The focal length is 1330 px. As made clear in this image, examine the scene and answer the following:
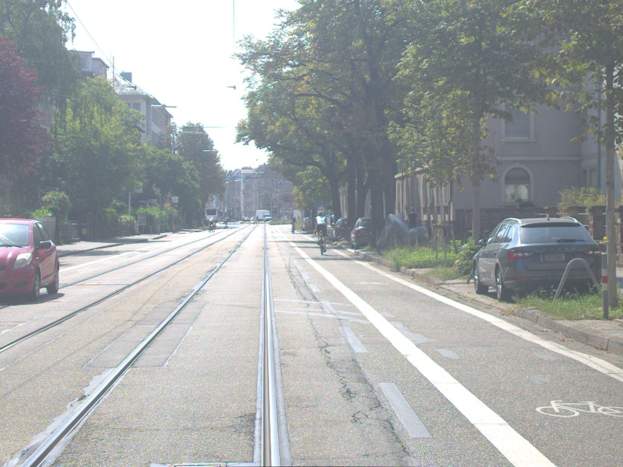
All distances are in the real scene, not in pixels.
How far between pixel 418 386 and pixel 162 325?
25.4 ft

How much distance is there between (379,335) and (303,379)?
4739 mm

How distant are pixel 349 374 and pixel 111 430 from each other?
149 inches

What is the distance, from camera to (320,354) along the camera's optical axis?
14691 millimetres

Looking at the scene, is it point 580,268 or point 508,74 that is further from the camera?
point 508,74

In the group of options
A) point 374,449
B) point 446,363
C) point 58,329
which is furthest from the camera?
point 58,329

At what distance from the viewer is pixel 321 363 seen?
13822 millimetres

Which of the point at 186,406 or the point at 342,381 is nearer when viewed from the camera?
the point at 186,406

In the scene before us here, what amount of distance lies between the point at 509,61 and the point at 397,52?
71.2 feet

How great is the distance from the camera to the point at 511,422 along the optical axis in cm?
994

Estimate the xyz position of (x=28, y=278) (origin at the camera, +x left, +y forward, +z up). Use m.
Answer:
(5.13, 24.14, -0.82)

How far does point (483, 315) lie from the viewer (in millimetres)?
20893

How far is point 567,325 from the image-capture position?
18.1m

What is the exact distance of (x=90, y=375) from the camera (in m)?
12.7

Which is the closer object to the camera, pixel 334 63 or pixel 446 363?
pixel 446 363

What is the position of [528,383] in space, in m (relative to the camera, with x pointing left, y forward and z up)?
(-1.99, 12.25, -1.37)

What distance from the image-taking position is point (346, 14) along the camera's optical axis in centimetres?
5284

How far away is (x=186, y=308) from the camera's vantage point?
22.6 metres

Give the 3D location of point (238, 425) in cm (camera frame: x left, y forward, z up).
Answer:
(53, 968, -139)

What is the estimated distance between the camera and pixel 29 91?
47720mm

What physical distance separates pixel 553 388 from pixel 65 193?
2589 inches

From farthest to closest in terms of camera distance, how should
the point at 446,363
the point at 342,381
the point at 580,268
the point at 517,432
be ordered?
the point at 580,268 → the point at 446,363 → the point at 342,381 → the point at 517,432

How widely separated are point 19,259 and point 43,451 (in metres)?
16.3
